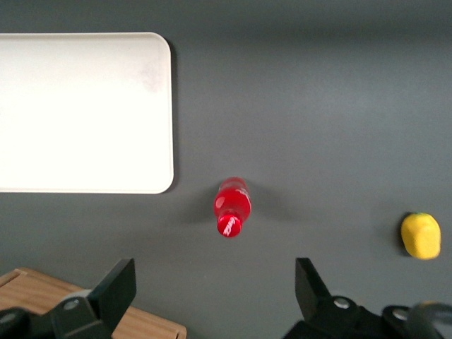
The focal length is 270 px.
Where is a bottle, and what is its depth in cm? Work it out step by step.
Pixel: (232, 205)
Edges: (213, 207), (251, 207)
Apparent size = 251 - 213 = 38 px
Physical size ≈ 5.0 cm
Depth = focal length · physical size / apparent size = 270 · 5.0 / 38 = 35.5 cm
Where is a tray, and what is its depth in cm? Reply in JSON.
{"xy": [85, 114], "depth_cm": 46.6}
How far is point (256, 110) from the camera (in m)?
0.458
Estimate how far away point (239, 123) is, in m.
0.461
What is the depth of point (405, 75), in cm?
44.4
